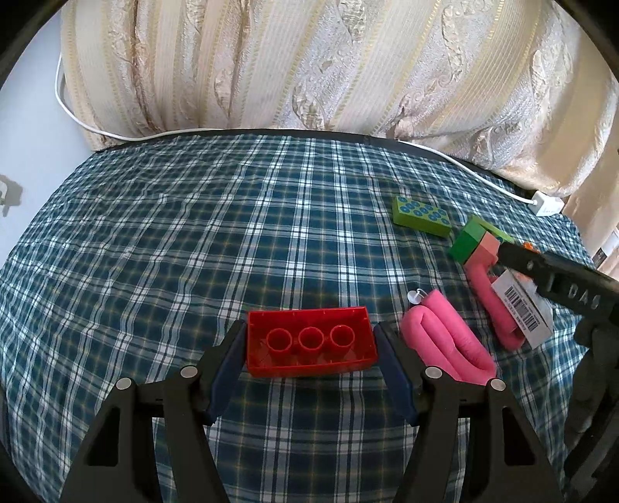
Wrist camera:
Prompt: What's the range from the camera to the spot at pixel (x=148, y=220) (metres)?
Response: about 0.205 metres

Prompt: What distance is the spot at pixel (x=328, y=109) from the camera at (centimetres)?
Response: about 35.3 centimetres

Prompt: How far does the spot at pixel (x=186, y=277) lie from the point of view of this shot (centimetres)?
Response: about 16.6 centimetres

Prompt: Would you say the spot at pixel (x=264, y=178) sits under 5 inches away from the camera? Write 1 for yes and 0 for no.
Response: 0

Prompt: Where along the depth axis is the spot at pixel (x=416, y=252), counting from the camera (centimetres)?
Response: about 20.2 centimetres

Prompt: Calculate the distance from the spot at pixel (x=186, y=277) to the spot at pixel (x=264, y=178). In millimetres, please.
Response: about 151 millimetres

